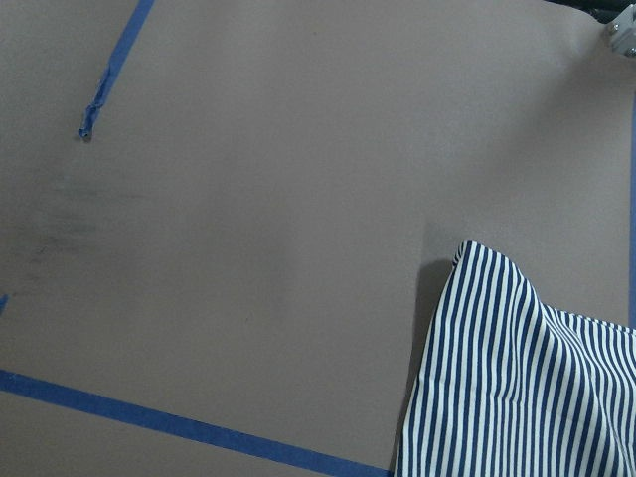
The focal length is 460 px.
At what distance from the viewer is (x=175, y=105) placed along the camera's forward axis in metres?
0.31

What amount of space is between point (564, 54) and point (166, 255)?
1.188ft

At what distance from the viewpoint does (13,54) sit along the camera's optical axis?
11.68 inches

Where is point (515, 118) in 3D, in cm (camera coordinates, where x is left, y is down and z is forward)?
(-15.3, -9.6, 36.0)

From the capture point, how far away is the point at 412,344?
0.29 m

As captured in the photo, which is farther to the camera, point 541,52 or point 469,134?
point 541,52

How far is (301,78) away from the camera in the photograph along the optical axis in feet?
1.09

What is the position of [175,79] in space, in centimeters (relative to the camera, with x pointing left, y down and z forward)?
(9.7, -10.9, 31.3)

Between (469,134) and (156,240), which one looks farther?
(469,134)

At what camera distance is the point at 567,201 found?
348mm

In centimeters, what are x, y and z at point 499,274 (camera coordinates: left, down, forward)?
(-11.9, 2.2, 30.5)

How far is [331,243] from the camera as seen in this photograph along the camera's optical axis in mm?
301

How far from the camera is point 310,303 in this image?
287 millimetres

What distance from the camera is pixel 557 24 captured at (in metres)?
0.40

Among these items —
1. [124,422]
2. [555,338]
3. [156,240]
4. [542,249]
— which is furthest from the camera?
[542,249]

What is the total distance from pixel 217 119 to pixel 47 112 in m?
0.10

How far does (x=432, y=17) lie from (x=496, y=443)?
1.046ft

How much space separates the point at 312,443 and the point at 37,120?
0.26m

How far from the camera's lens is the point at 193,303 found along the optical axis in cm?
27.3

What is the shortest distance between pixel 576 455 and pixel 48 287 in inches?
12.96

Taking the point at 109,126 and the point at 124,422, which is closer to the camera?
the point at 124,422

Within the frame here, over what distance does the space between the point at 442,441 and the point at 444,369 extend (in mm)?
42

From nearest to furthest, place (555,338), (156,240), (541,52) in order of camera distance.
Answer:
(156,240), (555,338), (541,52)
